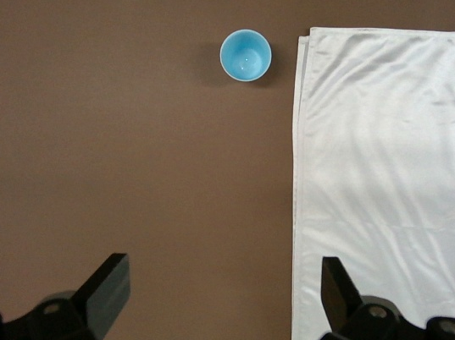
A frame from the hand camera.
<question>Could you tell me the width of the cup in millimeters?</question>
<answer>Approx. 84 millimetres</answer>
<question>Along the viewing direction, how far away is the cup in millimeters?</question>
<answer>Approx. 565 millimetres</answer>
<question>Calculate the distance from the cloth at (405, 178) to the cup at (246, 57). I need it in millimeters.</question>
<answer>Approx. 355 millimetres</answer>
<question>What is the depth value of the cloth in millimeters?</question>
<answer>Approx. 583 millimetres</answer>
